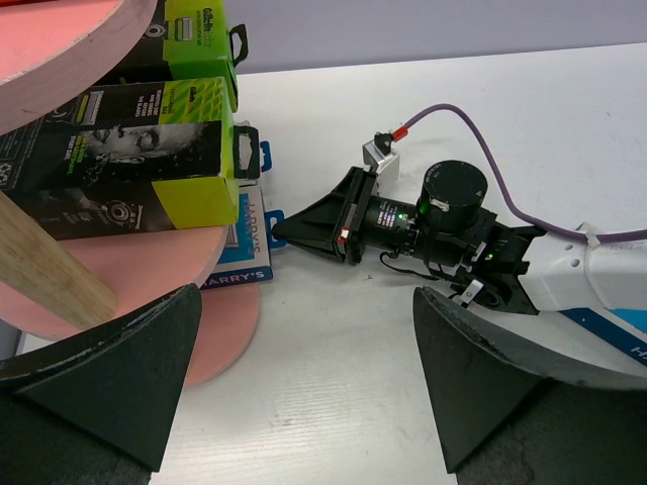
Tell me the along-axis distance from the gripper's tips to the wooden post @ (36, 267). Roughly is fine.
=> 1 in.
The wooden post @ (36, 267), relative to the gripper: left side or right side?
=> Left.
